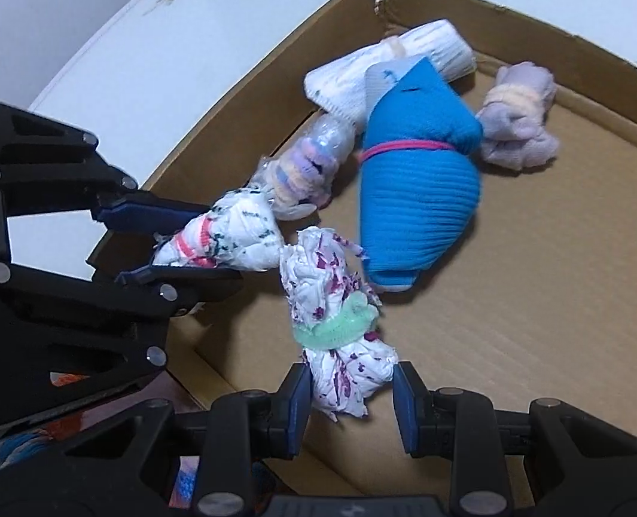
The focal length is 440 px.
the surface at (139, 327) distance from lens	13.2 cm
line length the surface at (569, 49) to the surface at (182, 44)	21.7 cm
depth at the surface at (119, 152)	21.4 cm
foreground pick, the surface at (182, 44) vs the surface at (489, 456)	the surface at (489, 456)
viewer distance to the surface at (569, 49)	13.2 cm
